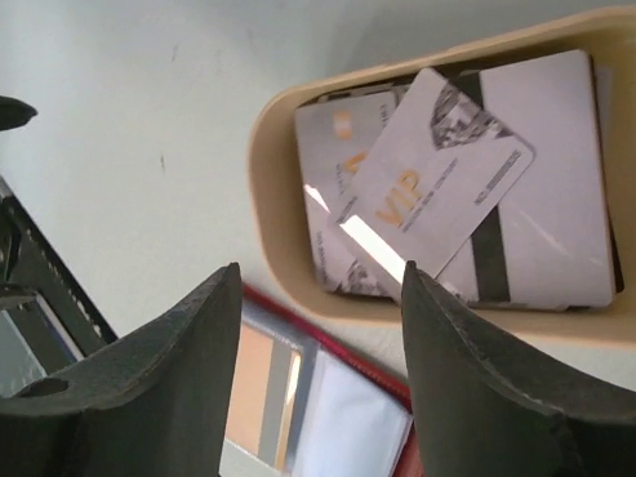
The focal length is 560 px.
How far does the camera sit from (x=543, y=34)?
17.0cm

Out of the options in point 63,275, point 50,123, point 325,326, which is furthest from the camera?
point 63,275

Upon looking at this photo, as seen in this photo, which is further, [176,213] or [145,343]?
[176,213]

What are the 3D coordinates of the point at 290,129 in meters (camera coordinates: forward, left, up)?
(0.254, 0.012, 0.050)

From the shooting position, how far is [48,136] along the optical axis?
455mm

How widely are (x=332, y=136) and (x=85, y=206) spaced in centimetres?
27.8

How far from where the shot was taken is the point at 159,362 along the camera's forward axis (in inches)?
3.35

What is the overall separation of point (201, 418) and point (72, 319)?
1.447ft

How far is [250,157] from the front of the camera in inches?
9.86

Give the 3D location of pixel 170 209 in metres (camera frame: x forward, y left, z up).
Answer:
(0.371, 0.098, 0.020)

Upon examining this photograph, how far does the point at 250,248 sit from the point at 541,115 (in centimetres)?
19.1

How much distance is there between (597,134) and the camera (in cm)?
17.6

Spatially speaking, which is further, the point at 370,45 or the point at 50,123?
the point at 50,123

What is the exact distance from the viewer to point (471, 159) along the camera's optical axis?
20.2 centimetres

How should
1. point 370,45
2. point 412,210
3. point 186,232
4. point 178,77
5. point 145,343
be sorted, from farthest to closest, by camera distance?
point 186,232 > point 178,77 > point 370,45 > point 412,210 > point 145,343

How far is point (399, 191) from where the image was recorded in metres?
0.224

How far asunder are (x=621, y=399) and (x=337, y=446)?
0.835 feet

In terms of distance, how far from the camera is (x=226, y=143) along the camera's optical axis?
0.323m

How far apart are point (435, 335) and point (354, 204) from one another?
139 mm

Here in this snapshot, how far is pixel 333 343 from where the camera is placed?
0.990 feet

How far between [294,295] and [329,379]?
0.067 meters

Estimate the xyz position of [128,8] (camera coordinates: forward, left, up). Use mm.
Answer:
(353, 122, 149)

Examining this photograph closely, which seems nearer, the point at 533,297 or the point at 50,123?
the point at 533,297
